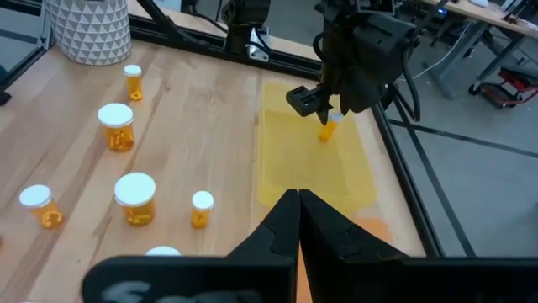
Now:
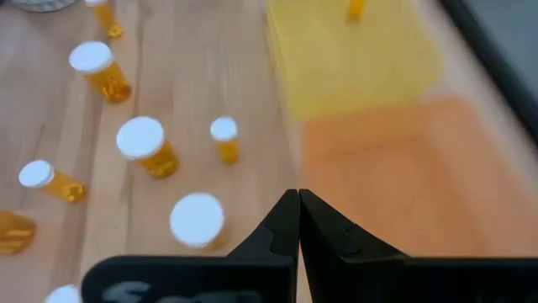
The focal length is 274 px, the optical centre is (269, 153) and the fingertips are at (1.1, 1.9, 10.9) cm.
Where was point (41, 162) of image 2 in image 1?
[44, 187]
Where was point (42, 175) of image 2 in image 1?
[40, 199]
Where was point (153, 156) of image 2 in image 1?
[139, 207]
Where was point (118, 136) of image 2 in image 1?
[117, 183]
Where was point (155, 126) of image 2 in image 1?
[149, 183]
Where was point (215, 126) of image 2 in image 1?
[197, 196]
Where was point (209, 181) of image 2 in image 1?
[176, 239]
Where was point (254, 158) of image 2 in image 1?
[217, 229]
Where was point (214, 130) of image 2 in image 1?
[195, 199]
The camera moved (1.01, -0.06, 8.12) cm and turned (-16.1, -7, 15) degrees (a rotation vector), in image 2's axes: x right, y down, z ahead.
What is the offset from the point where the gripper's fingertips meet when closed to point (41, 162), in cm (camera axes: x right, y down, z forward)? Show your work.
Match in image 1: (44, 187)
Lens distortion: small
Without the rotation = (44, 187) rotated by (16.1, 7, -15) degrees = (104, 158)
Shift in x = 104 - 41 = 63 px
Pixels from centre = 104 - 269 = -165 px
Depth = (focal length × move right - pixels from centre × move ahead) / shift = (274 × 1.01 - (-165) × 8.12) / 63 = (276.74 - (-1339.8)) / 63 = 1616.54 / 63 = 25.7 cm
Right of the camera ≈ -21.7 cm
Down from the camera ≈ 0.8 cm
Offset = (right, down, depth) - fingertips = (-21.7, 0.8, 25.7) - (1.1, 1.9, 10.9) = (-22.8, -1.1, 14.8) cm
Would the fingertips close on that exact spot? no
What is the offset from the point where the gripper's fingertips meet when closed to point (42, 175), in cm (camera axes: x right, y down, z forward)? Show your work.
Match in image 1: (40, 199)
Lens distortion: small
Without the rotation = (40, 199) rotated by (16.1, 7, -15) degrees = (105, 169)
Shift in x = 105 - 42 = 63 px
Pixels from centre = 105 - 269 = -164 px
Depth = (focal length × move right - pixels from centre × move ahead) / shift = (274 × 1.01 - (-164) × 8.12) / 63 = (276.74 - (-1331.68)) / 63 = 1608.42 / 63 = 25.5 cm
Right of the camera ≈ -21.5 cm
Down from the camera ≈ 2.1 cm
Offset = (right, down, depth) - fingertips = (-21.5, 2.1, 25.5) - (1.1, 1.9, 10.9) = (-22.6, 0.2, 14.6) cm
Would the fingertips close on that exact spot? no
